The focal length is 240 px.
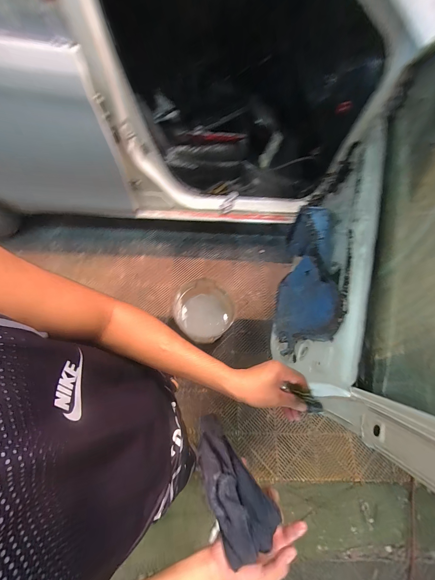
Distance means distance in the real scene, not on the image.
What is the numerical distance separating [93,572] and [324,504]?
4.222ft

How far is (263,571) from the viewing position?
1.103ft

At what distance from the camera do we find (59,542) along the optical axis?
0.715 feet

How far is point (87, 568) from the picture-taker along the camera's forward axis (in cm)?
24.3

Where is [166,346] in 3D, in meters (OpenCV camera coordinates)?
(-0.080, 0.089, 0.380)

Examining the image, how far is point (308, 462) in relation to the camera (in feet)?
3.88

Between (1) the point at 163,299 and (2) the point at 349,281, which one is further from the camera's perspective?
(1) the point at 163,299

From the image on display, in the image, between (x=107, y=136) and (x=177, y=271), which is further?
(x=177, y=271)

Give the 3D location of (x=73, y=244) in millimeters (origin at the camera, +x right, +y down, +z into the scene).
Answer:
(-901, -287, 1493)

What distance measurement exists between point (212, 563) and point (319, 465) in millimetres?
1078

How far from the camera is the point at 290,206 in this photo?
4.352 ft

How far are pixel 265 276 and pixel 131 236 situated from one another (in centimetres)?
90.4

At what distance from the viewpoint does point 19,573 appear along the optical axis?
0.599ft

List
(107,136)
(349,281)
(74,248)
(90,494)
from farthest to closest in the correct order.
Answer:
(74,248) > (107,136) > (349,281) > (90,494)

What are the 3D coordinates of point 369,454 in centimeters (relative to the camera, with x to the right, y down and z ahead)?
(74.4, 80.6, 117.2)

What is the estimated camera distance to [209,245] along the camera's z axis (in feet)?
5.24

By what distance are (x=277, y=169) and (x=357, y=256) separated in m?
0.87

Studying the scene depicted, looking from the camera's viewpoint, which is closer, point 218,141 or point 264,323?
point 218,141

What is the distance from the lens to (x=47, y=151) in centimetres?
93.5

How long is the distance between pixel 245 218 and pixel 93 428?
1290 mm

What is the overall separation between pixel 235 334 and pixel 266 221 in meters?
0.69

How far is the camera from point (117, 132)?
0.91 meters

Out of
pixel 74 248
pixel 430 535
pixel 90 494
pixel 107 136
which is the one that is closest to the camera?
pixel 90 494
